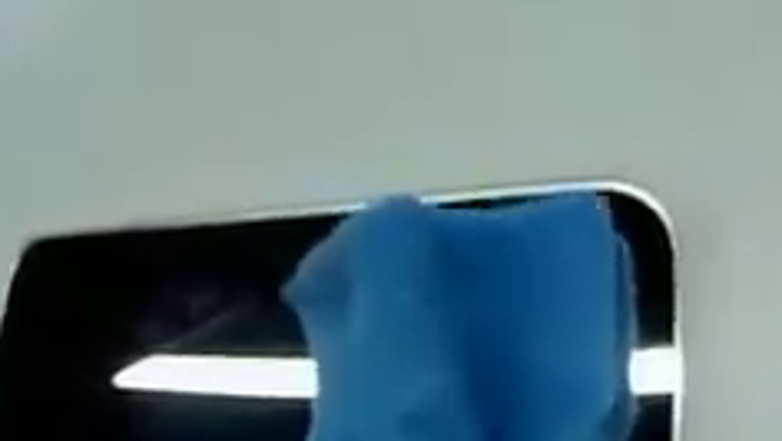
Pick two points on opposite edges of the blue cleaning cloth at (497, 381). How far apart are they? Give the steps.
Real span ≈ 5.5 cm
Endpoints: (318, 386), (626, 379)
Span in pixels = √((626 − 318)² + (386 − 379)²) = 308 px
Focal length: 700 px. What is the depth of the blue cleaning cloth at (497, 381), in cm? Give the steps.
Depth = focal length × real span / span in pixels = 700 × 5.5 / 308 = 12.5 cm
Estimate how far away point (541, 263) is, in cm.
12.3
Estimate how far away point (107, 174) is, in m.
0.239
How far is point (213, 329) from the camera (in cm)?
18.4
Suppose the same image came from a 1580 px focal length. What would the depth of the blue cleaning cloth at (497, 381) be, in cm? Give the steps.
Depth = focal length × real span / span in pixels = 1580 × 5.5 / 308 = 28.2 cm
